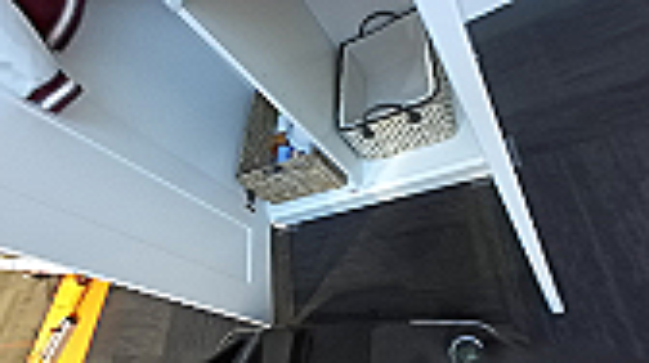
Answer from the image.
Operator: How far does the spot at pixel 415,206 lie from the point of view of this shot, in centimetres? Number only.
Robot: 103.7
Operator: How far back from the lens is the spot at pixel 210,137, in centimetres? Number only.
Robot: 109.8
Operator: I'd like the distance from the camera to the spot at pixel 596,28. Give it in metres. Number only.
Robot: 0.966
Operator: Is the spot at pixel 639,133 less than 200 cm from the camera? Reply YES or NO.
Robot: YES
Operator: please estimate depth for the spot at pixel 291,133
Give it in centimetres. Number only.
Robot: 127.4
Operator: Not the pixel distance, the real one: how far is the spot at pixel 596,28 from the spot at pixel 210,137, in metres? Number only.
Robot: 1.198
